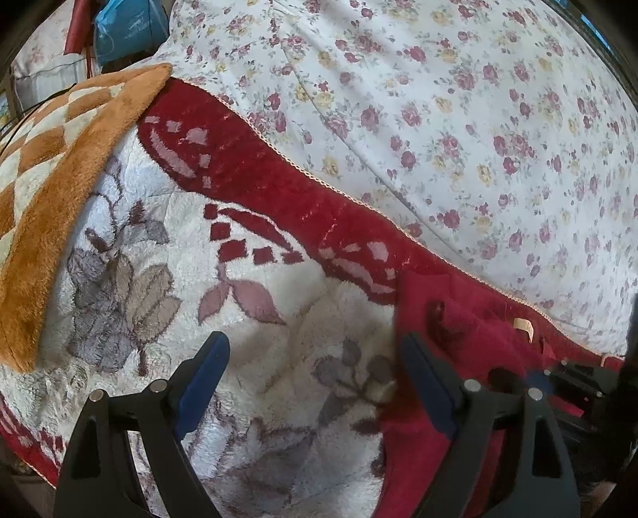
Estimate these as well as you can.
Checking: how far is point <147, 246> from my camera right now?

Roughly 19.5 cm.

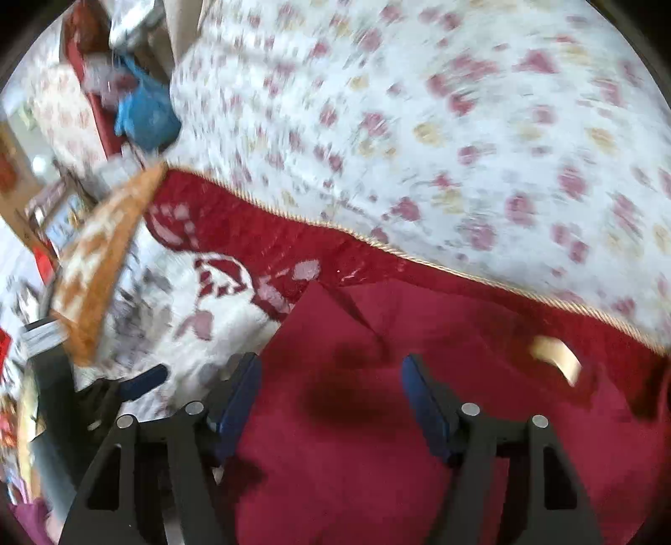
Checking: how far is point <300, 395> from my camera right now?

Roughly 16.3 cm.

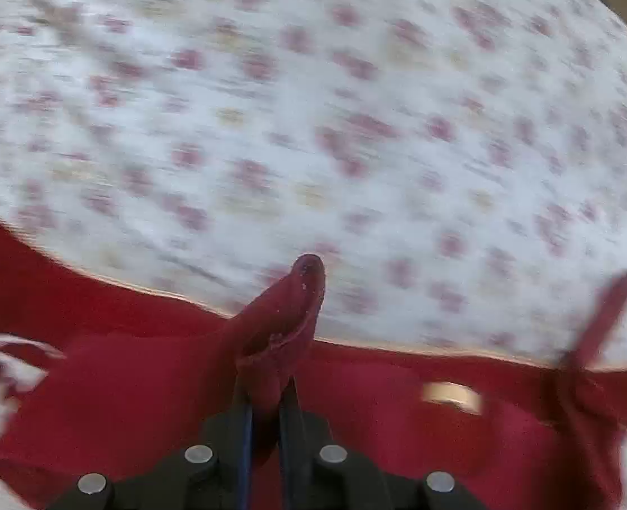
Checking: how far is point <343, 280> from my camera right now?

Roughly 31.4 cm.

